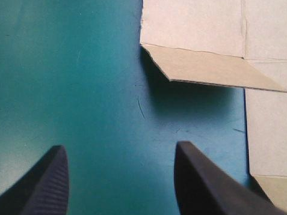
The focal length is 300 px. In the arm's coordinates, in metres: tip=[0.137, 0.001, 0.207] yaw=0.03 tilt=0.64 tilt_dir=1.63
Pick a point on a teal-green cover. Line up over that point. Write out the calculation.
Teal-green cover: pixel (36, 49)
Going straight down, the gripper lands at: (124, 168)
Gap right in the picture ≈ -0.085 m
Gap up in the picture ≈ 0.118 m
Picture right, in the arm's axes = (cos(yaw), sin(yaw)) = (cos(0.03), sin(0.03)) = (1.000, 0.030)
Picture up, in the arm's axes = (-sin(yaw), cos(yaw)) = (-0.030, 1.000)
Move = gap right × picture right + gap up × picture up = -0.085 × (1.000, 0.030) + 0.118 × (-0.030, 1.000) = (-0.089, 0.115) m
Goal = tip + move = (0.137, 0.001) + (-0.089, 0.115) = (0.048, 0.116) m
Length of the move = √((-0.089)² + 0.115²) = 0.145 m
Already lined up (within 0.02 m)? 0.145 ≥ 0.02, so no
